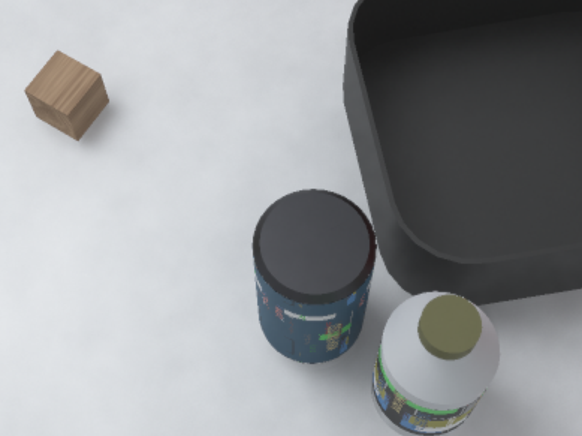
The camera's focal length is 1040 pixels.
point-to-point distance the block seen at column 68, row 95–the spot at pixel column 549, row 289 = 34 centimetres
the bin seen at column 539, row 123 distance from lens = 72 centimetres
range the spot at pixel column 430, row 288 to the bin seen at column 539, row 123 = 15 centimetres
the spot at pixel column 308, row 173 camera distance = 71 centimetres
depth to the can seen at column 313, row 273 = 55 centimetres
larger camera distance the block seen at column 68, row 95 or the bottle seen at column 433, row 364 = the block
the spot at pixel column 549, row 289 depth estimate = 67 centimetres
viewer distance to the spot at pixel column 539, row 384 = 65 centimetres
